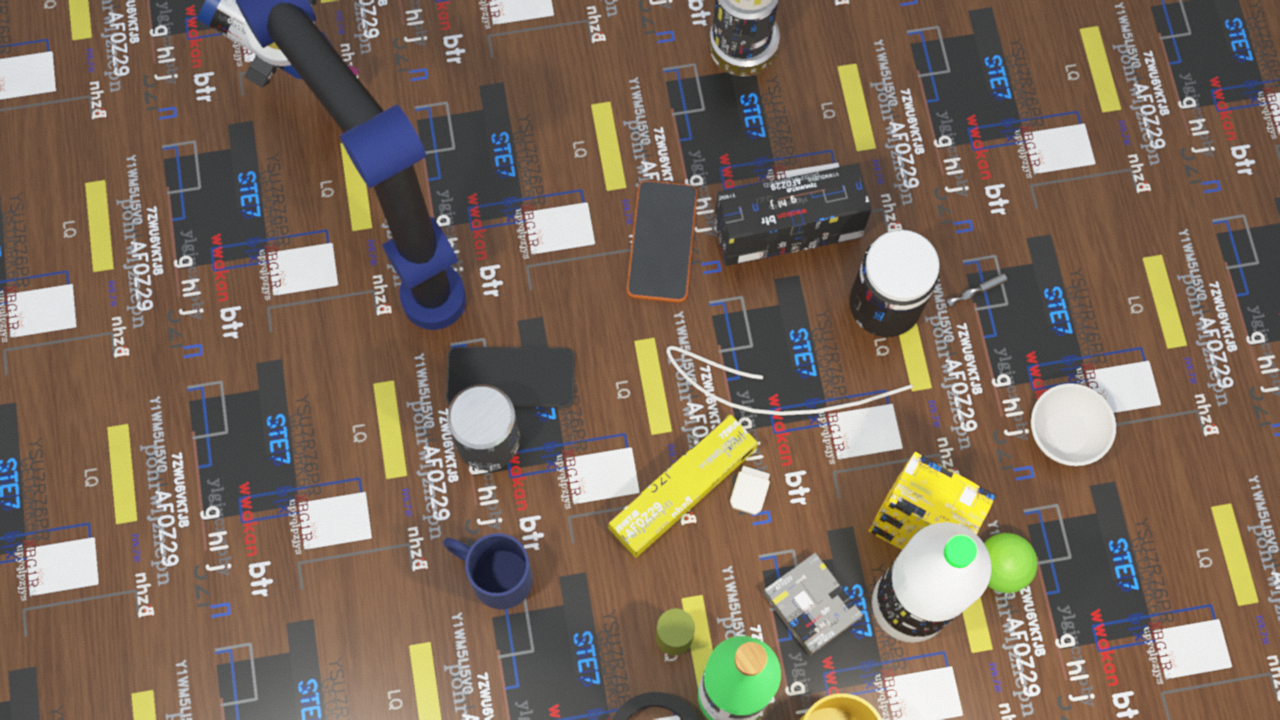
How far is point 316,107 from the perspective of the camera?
2.182 m

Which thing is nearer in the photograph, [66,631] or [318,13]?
[66,631]

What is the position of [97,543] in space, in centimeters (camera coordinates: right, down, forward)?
(-61.7, 20.9, 201.9)

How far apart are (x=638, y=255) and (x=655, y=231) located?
1.45 inches

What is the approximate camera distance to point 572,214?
214.4 centimetres

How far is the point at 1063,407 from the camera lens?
2072 mm

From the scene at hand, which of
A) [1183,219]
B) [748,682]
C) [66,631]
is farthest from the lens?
[1183,219]

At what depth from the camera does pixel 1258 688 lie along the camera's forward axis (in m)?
1.985

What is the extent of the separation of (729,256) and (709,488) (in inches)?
10.99

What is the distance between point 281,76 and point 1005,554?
1.044 m

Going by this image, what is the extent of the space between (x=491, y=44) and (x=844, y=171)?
1.571 feet

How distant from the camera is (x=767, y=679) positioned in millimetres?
1765

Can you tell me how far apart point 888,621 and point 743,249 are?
46.3cm

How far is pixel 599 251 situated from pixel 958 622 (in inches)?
23.76

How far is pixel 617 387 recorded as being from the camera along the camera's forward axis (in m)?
2.080

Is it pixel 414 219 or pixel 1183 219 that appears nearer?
pixel 414 219

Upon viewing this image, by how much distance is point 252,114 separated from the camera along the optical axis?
217.8 cm

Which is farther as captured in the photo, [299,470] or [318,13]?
[318,13]

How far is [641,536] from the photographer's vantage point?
1.994 meters

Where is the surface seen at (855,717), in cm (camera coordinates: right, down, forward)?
(23.8, 39.6, 196.5)

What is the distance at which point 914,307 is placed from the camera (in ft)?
6.567

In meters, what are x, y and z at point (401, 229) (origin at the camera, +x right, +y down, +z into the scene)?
(-0.248, -0.136, 1.846)

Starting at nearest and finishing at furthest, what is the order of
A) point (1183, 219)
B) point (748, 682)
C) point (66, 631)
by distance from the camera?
point (748, 682), point (66, 631), point (1183, 219)
